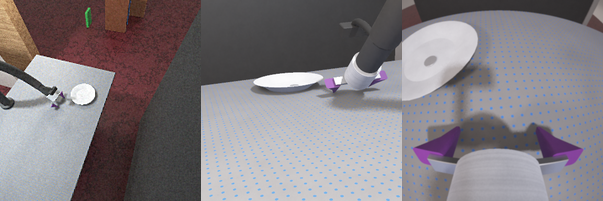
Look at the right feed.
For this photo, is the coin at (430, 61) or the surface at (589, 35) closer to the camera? The coin at (430, 61)
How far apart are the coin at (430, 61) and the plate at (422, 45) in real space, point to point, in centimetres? Approximately 6.2 cm
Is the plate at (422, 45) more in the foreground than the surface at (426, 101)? No
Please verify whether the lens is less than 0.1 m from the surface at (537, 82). No
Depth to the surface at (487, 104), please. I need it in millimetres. Approximately 130 mm
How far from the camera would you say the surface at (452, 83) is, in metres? Approximately 0.139 m
